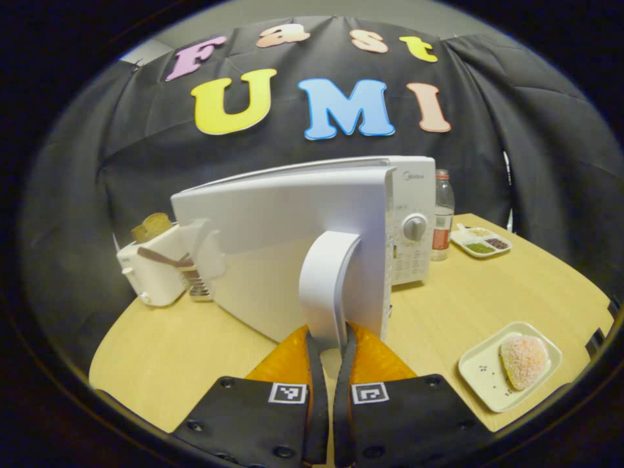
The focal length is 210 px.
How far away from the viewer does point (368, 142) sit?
0.772 m

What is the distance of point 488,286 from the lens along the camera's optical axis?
30.1 cm

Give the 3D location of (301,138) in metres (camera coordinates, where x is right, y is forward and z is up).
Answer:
(-0.050, 0.735, 0.428)

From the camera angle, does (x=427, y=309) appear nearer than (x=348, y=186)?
No

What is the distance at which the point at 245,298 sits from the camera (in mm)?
248

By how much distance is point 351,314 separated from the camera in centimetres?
14.2

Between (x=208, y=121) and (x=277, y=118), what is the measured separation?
0.908 feet

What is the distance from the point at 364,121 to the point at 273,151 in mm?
400

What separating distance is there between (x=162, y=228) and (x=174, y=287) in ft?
0.610

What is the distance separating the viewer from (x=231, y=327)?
0.345 m

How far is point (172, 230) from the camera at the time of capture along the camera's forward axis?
18.88 inches

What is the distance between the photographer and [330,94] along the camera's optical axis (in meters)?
0.663

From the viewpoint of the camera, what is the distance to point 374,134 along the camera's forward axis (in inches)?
29.82

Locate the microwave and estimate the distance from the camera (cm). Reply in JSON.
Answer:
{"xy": [305, 227], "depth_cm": 13.1}

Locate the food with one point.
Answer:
(524, 362)

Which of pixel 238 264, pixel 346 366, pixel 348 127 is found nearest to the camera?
pixel 346 366

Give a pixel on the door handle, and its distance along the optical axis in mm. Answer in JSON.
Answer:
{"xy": [327, 286], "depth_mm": 100}

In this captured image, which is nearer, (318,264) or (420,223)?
(318,264)

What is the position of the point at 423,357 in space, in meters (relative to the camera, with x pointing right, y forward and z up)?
(0.155, 0.214, -0.202)

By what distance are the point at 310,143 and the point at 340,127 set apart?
14.9cm
